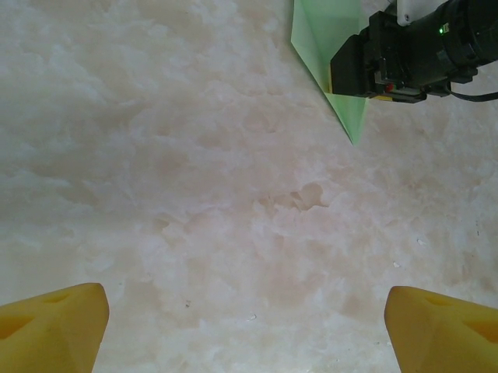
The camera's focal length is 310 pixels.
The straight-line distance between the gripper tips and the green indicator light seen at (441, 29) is 26.5 centimetres.
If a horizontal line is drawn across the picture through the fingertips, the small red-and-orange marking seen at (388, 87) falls above it.
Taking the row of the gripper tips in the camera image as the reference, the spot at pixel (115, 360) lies below it.
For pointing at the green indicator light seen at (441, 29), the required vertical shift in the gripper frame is up.
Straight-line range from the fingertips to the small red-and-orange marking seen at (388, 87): 26.1 centimetres.
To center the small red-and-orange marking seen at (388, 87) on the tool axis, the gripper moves 13.0 centimetres right and 3.3 centimetres up.
